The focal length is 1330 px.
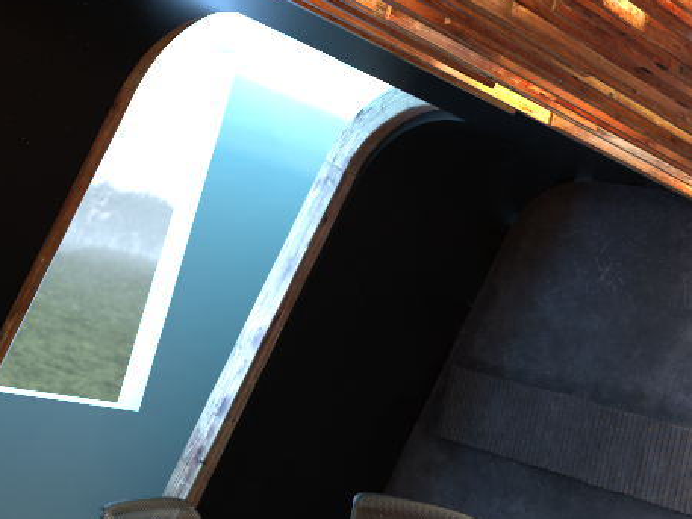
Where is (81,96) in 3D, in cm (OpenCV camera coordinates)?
(-120, -74, 609)

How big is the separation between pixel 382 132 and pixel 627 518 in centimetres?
261

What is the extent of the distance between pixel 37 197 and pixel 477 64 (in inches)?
89.0

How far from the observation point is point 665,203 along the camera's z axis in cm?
799

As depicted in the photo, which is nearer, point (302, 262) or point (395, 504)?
point (395, 504)

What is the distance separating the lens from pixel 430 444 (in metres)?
8.77

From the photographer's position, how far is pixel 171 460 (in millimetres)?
8525

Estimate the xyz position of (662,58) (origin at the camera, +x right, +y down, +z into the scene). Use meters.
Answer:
(1.01, -0.64, 4.16)

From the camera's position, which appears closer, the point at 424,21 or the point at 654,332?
the point at 424,21

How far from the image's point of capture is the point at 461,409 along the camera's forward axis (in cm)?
865

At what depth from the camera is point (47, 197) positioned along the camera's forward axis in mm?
6222

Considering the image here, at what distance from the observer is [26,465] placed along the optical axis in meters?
7.74

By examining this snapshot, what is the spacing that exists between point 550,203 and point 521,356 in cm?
98

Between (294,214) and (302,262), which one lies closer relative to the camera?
(302,262)

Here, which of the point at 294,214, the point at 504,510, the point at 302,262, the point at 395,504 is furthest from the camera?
the point at 294,214

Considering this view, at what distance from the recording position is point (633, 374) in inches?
312

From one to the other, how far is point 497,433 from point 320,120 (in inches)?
92.3

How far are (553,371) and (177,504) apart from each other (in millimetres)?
4324

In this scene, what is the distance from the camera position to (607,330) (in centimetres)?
809

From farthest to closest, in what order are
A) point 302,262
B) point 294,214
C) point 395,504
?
point 294,214 → point 302,262 → point 395,504

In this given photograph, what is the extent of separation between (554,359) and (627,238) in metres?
0.87

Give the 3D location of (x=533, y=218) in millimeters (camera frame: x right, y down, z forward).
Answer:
(1211, -260, 8583)

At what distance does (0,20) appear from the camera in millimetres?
5646
